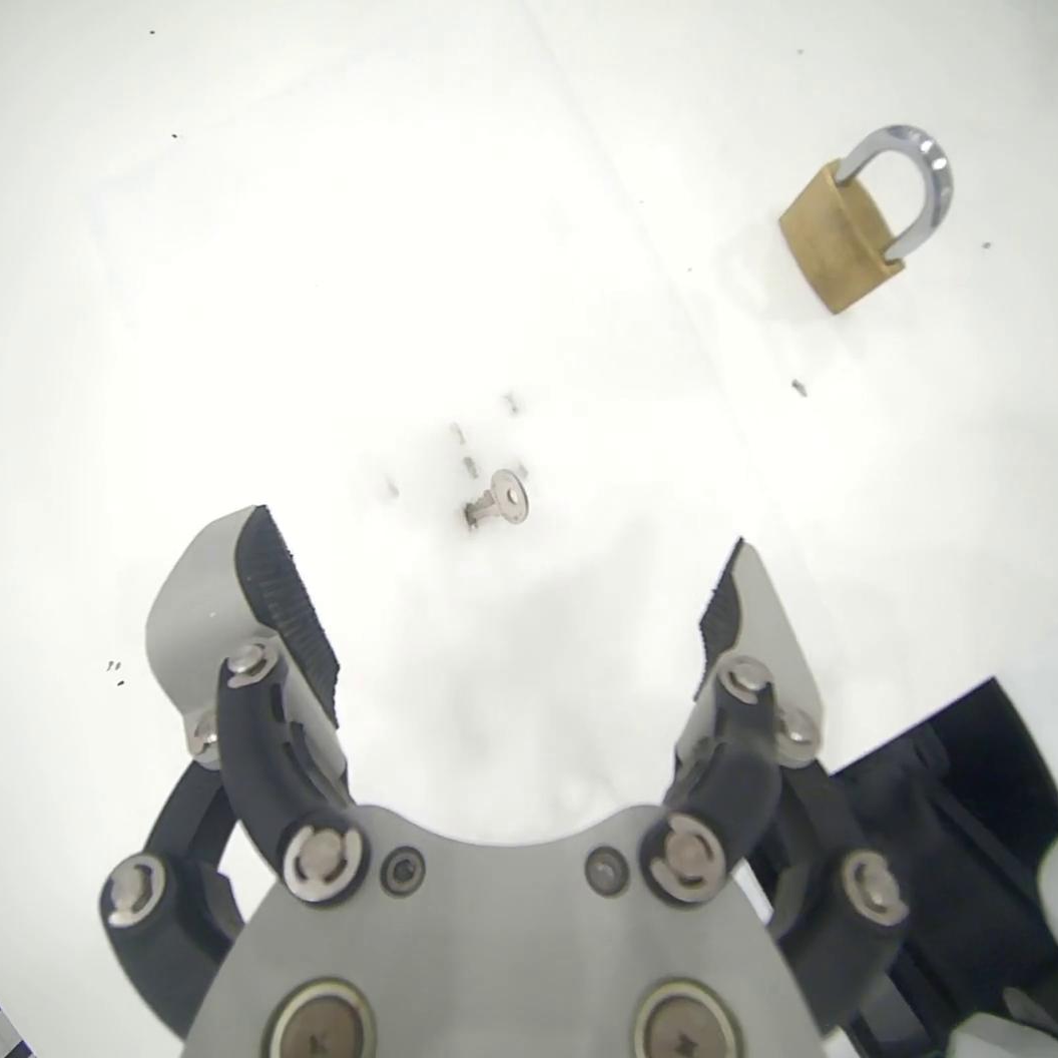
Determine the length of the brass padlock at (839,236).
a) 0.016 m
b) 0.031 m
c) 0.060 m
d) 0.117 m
c) 0.060 m
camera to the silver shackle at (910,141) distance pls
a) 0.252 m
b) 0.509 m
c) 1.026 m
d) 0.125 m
d) 0.125 m
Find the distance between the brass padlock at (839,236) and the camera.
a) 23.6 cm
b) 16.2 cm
b) 16.2 cm
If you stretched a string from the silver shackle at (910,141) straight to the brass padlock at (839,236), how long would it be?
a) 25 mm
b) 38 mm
b) 38 mm
